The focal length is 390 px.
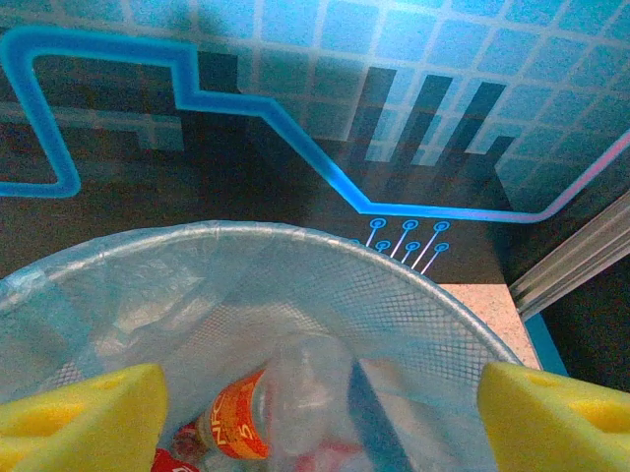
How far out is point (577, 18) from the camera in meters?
0.244

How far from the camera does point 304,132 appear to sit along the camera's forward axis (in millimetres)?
302

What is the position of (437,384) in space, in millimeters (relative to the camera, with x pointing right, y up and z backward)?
(63, -76, -201)

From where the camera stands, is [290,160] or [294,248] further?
[290,160]

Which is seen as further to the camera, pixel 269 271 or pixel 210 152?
pixel 210 152

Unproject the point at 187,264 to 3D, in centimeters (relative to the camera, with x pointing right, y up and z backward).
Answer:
(-6.0, -1.1, -18.0)

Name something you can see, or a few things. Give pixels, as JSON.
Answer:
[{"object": "clear bottle", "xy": [306, 378]}]

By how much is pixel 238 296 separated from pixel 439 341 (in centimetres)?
10.6

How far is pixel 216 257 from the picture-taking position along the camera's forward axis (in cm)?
18.4

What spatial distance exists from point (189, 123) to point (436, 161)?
0.209 m

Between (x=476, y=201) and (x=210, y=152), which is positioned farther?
(x=476, y=201)

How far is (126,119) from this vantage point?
0.278m

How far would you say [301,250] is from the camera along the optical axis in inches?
7.41

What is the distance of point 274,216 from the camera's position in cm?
38.2

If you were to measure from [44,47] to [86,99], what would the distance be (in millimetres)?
37

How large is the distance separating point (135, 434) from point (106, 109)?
25.8cm

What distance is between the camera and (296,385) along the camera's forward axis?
0.660ft

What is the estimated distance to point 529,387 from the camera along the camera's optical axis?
74 millimetres
